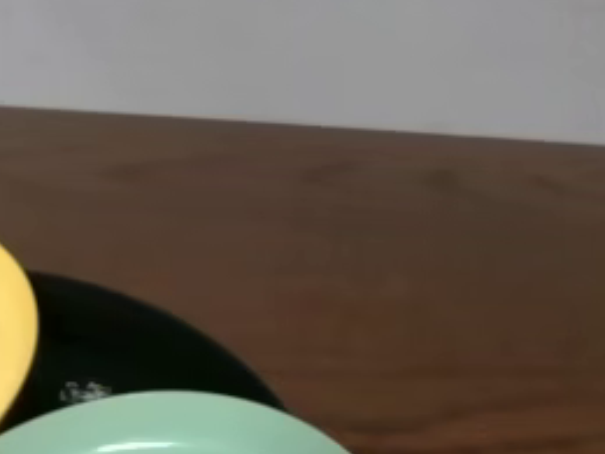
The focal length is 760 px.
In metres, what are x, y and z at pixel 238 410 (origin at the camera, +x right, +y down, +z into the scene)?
(-0.025, 0.070, 0.285)

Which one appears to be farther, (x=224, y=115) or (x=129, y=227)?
(x=224, y=115)

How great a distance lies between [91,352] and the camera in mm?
349

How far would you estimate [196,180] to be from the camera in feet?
1.72

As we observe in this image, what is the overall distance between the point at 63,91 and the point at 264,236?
0.23m

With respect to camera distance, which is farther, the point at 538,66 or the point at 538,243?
the point at 538,66

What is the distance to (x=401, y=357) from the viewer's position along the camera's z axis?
37.7 cm

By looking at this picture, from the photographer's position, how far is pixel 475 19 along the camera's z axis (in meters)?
0.57

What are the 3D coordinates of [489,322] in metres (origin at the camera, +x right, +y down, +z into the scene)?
(0.098, 0.050, 0.408)

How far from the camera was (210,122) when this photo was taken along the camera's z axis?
602 millimetres

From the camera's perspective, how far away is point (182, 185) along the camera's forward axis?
0.52m

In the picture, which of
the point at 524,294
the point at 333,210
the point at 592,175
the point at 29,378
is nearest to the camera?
the point at 29,378

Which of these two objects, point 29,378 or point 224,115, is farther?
point 224,115

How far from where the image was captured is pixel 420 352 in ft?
1.25

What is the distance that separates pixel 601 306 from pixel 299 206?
0.19 metres

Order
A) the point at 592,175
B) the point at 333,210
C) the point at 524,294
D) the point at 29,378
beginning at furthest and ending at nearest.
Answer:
the point at 592,175, the point at 333,210, the point at 524,294, the point at 29,378

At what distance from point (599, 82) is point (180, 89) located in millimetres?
321

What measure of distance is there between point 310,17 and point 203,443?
0.36m

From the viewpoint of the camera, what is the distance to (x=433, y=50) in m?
0.58

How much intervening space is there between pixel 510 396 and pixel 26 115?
1.425ft

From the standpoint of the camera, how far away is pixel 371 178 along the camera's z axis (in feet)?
1.79

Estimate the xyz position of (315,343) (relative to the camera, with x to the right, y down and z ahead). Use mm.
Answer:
(5, 59, 382)

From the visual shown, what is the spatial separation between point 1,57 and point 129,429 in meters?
0.39
